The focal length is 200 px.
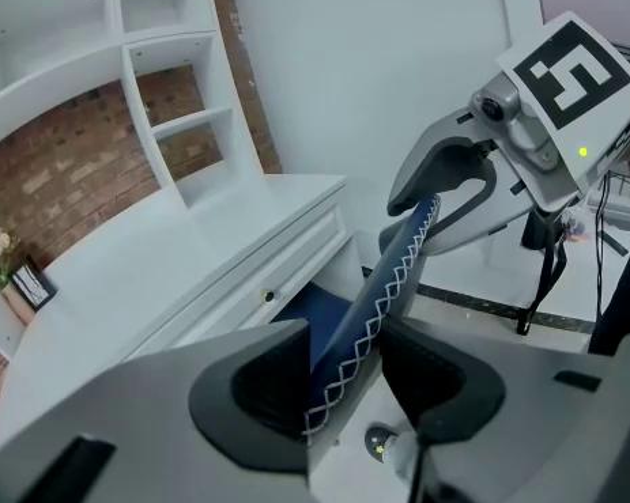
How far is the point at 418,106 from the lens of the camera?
1.616 ft

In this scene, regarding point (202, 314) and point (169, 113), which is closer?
point (202, 314)

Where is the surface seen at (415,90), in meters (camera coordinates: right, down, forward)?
(0.299, -0.491, 0.463)

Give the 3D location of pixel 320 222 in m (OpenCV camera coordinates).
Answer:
(0.011, -0.064, 0.451)

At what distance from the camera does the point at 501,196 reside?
10.1cm

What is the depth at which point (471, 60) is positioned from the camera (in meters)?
0.30

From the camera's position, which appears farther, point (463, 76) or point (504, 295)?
point (504, 295)

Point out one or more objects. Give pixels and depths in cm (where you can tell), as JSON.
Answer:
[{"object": "brick wall", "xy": [55, 169]}, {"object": "drawer", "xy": [259, 286], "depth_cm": 36.7}, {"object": "white desk", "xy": [172, 286], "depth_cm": 29.6}]

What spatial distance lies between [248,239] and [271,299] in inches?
4.40

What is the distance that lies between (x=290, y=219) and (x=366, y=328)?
0.30m

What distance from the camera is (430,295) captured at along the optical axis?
945mm

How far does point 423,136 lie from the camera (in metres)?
0.15

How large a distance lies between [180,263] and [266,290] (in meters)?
0.16

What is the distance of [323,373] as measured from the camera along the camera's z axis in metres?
0.09

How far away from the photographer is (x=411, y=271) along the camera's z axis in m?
0.12

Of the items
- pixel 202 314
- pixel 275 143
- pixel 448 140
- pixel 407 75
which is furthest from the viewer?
pixel 275 143

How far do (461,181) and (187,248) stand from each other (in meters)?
0.46

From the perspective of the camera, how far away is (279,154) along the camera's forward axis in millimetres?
1053
